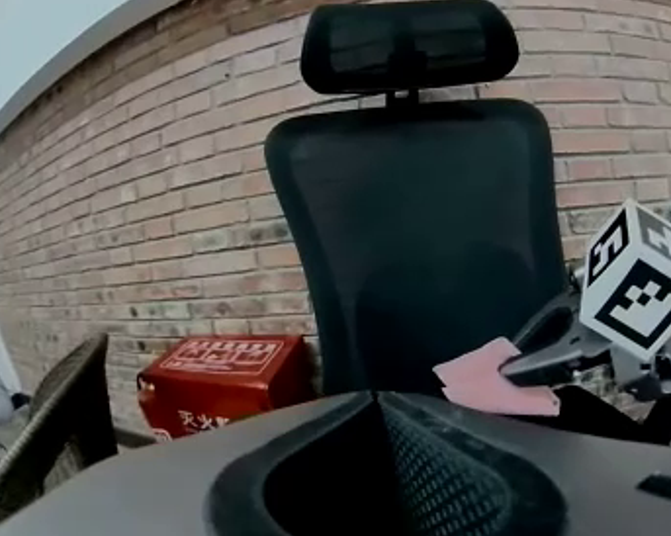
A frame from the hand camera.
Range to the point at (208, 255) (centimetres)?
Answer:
75.7 cm
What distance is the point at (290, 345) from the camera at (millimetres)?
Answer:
696 mm
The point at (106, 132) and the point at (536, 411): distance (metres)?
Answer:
1.206 m
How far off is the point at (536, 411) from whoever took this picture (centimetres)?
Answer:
25.0 cm
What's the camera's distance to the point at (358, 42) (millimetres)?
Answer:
405 mm
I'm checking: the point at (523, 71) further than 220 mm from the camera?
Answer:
Yes
